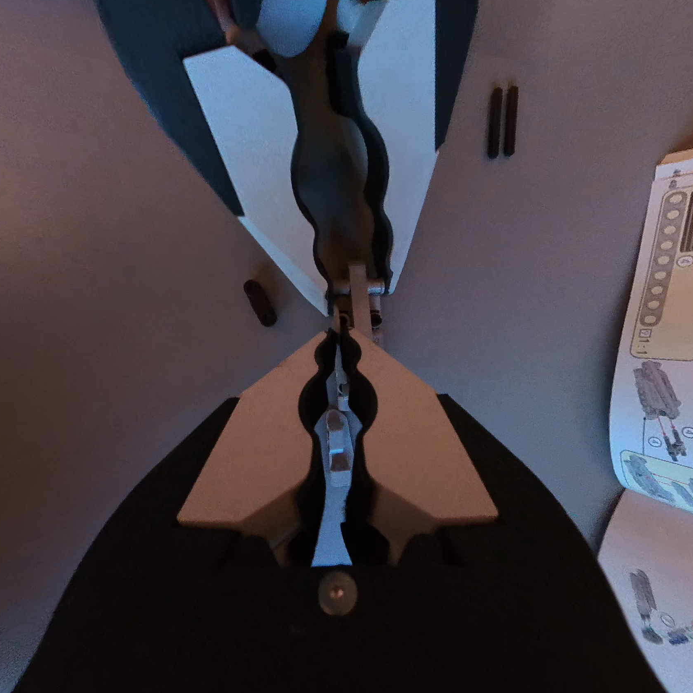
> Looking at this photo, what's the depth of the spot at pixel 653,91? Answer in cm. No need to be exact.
18 cm
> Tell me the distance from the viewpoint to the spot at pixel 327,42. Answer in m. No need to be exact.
0.12 m
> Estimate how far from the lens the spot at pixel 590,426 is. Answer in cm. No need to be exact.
19 cm
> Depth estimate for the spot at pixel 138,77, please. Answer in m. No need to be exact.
0.08 m
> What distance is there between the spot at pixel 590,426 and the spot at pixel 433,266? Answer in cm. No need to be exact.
13 cm
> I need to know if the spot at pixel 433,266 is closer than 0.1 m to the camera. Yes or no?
no
